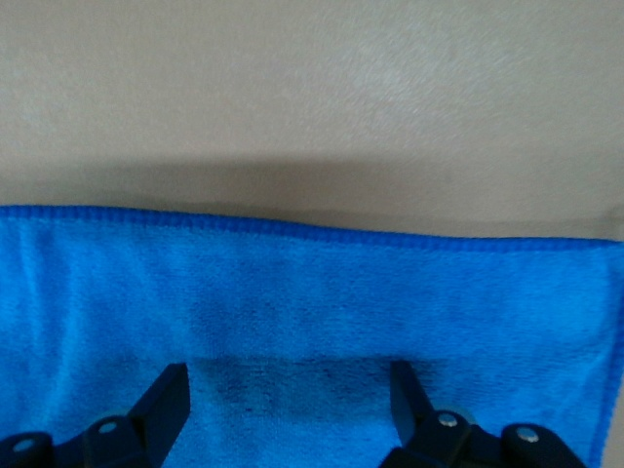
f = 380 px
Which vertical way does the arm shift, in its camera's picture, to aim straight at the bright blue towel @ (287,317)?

Up.

